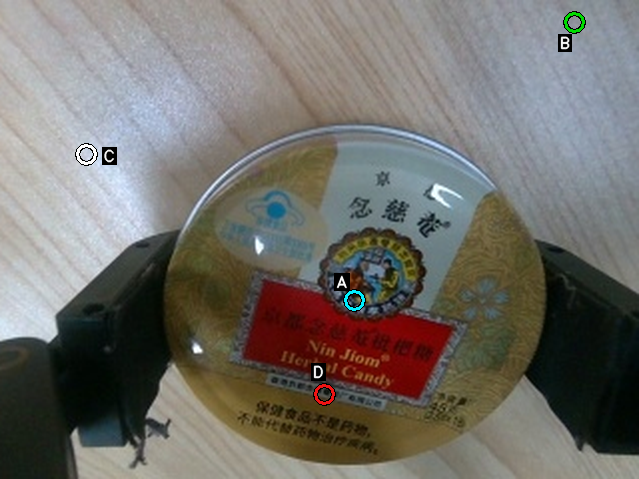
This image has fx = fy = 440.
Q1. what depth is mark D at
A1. 3.2 in.

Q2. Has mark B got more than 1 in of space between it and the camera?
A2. Yes.

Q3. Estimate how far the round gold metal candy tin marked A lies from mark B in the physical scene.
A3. 2.6 in.

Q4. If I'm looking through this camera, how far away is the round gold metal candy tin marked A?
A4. 2.9 in.

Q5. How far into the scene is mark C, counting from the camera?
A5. 3.6 in.

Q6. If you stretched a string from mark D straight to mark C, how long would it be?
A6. 2.7 in.

